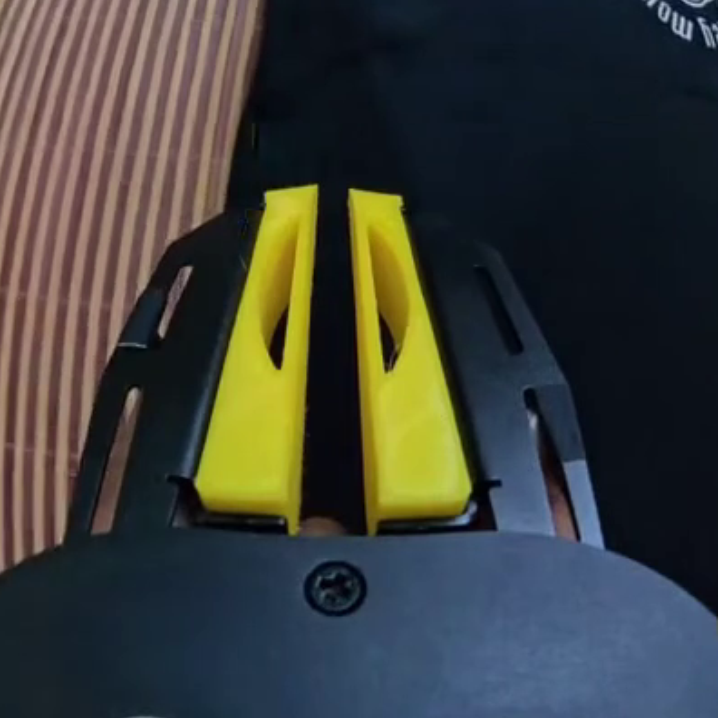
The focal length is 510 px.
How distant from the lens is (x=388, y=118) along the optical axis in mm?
226

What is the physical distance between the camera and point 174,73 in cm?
21.3

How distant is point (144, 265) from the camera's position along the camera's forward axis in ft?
0.716

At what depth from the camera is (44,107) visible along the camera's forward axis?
0.669 feet

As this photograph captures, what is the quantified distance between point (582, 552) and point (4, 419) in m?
0.247

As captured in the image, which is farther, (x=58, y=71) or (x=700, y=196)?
(x=700, y=196)

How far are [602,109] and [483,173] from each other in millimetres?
87

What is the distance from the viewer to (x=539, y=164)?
9.45 inches

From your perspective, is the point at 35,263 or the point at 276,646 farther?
the point at 35,263

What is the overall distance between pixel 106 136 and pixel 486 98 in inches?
7.70

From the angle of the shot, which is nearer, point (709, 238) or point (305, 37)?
point (305, 37)

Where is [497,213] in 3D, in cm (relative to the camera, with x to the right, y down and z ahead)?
(6.9, -6.9, 24.0)

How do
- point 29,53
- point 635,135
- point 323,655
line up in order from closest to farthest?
1. point 323,655
2. point 29,53
3. point 635,135

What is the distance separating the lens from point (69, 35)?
0.658 ft

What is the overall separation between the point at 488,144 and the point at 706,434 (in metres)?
0.219

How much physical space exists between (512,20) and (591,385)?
0.200 metres

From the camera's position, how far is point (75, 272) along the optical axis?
0.214 metres

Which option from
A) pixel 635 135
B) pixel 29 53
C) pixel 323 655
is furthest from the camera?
pixel 635 135

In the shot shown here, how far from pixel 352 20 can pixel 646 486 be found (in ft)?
0.988

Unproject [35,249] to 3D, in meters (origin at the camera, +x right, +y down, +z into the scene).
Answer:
(-0.155, -0.044, 0.210)

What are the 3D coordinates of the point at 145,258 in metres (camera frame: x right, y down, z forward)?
(-0.098, -0.043, 0.219)

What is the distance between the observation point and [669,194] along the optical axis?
10.02 inches

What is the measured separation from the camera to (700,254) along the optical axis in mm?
262
